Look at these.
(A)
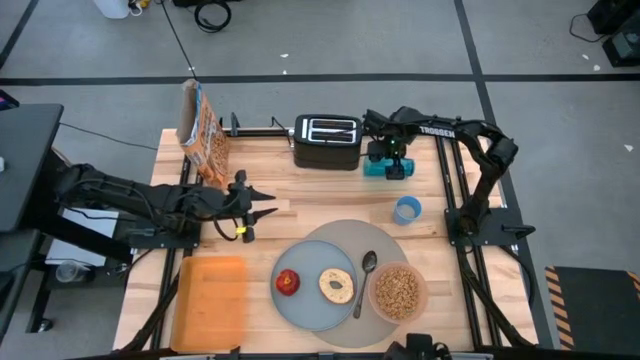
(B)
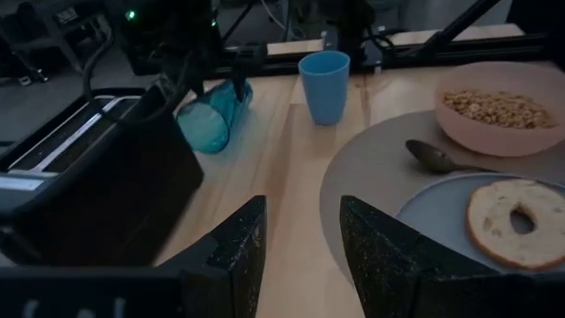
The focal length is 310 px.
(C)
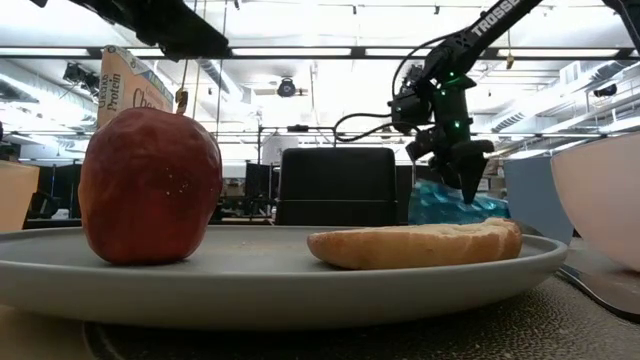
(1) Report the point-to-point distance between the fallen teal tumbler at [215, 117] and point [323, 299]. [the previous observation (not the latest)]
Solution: 30.9cm
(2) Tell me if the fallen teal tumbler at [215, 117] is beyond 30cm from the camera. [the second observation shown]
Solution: yes
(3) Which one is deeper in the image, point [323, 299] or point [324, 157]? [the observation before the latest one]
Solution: point [324, 157]
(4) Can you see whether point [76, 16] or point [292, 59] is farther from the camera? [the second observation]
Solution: point [76, 16]
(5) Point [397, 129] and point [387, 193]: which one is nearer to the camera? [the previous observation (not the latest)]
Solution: point [387, 193]
